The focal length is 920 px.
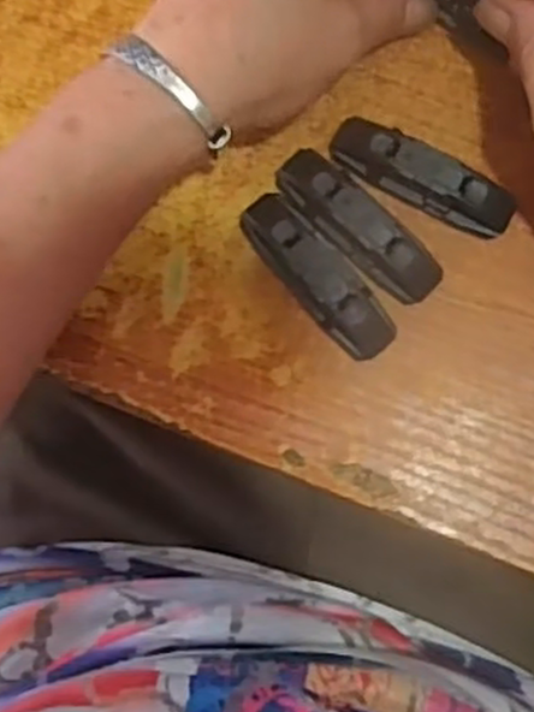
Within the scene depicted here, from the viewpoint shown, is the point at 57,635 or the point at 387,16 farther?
the point at 57,635

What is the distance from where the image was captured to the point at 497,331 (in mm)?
350

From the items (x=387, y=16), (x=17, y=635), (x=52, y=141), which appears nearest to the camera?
(x=52, y=141)

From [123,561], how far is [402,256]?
7.99 inches

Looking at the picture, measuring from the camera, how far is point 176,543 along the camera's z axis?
1.468 feet

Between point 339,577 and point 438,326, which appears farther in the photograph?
point 339,577

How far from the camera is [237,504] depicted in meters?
0.457

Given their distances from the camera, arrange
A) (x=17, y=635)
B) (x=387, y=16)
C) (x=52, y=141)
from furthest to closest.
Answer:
(x=17, y=635)
(x=387, y=16)
(x=52, y=141)

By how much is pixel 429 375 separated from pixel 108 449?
0.579 feet

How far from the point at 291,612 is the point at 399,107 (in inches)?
8.73

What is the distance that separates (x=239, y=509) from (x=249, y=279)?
0.473 ft

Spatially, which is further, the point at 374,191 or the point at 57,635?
the point at 57,635

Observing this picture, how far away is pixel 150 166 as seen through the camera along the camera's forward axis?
0.290 meters

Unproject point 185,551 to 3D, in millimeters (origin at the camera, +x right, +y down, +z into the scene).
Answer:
(-38, 91, 445)

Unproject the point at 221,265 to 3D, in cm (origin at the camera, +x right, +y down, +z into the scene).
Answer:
(-1.7, -3.5, 35.6)

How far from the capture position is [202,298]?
1.167 ft

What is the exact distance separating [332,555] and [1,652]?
154 mm

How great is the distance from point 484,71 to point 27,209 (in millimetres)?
190

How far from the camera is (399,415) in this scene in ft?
1.151

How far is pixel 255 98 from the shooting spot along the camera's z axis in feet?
0.988

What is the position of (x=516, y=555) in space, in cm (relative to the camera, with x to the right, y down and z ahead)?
(9.3, 7.4, 34.6)

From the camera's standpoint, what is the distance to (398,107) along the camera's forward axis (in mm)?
356

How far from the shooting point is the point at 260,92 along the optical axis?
300mm
